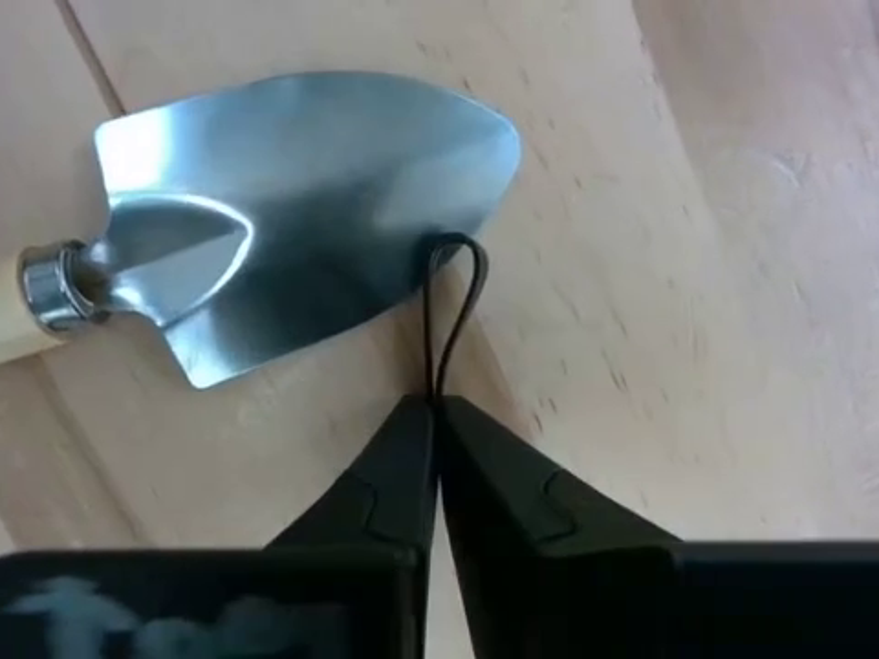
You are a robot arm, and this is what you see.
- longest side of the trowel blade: 7.1 centimetres
